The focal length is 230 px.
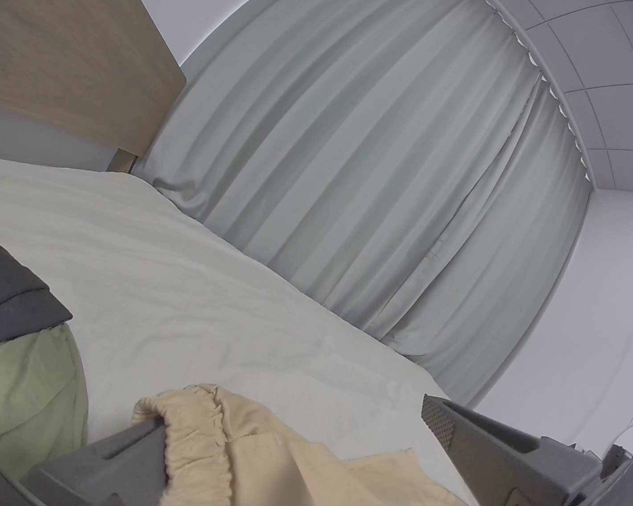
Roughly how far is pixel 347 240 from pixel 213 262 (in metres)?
0.68

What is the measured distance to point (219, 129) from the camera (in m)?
0.87

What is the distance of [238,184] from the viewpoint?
37.74 inches

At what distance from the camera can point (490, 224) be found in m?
1.22

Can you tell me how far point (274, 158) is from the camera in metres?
0.98

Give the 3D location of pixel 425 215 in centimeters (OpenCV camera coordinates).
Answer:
(56.8, -20.6, 114.9)

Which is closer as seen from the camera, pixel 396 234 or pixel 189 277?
pixel 189 277

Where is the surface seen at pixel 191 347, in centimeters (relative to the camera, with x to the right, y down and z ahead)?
(-16.1, 11.7, 25.4)

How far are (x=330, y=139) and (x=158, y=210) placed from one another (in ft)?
2.41

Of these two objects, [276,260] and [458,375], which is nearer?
[276,260]

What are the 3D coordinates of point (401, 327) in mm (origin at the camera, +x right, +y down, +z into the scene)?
(503, 427, 1254)

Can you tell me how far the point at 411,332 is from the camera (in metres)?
1.25

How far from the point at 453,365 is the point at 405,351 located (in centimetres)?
51.5

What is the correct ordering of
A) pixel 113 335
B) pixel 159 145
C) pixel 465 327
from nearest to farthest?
pixel 113 335 < pixel 159 145 < pixel 465 327

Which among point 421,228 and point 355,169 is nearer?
point 355,169

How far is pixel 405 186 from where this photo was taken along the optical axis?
42.84 inches

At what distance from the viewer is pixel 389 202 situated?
1.10 metres

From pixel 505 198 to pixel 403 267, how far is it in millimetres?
844

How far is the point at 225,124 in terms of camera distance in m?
0.87

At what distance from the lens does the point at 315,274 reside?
1.11 metres

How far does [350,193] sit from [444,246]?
58.7cm

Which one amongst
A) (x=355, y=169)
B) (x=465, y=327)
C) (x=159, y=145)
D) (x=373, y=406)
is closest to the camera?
(x=373, y=406)

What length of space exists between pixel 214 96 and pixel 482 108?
1.46m
